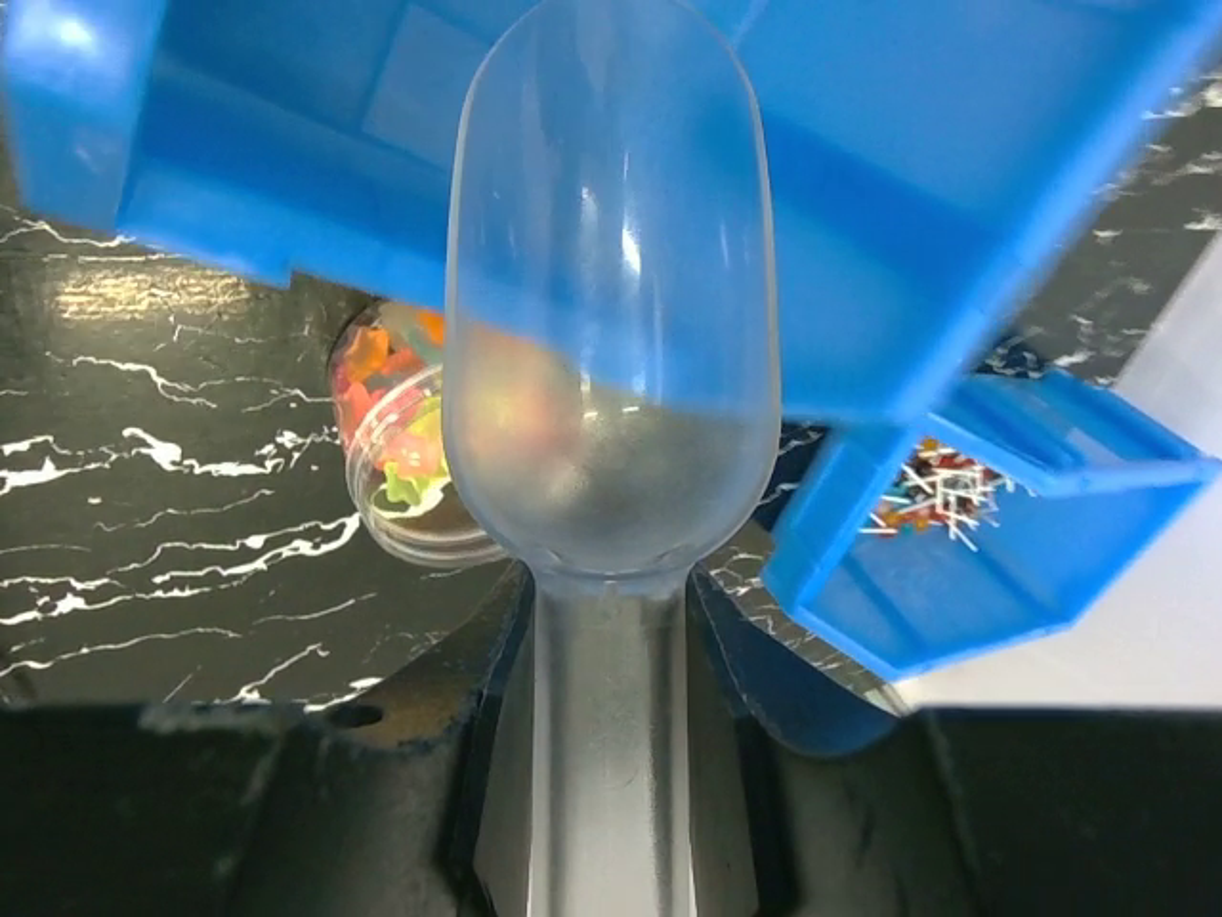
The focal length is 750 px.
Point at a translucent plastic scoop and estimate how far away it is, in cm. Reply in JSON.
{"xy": [613, 411], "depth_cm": 11.5}
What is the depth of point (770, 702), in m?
0.075
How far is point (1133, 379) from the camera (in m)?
0.559
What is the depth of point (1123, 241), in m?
0.446
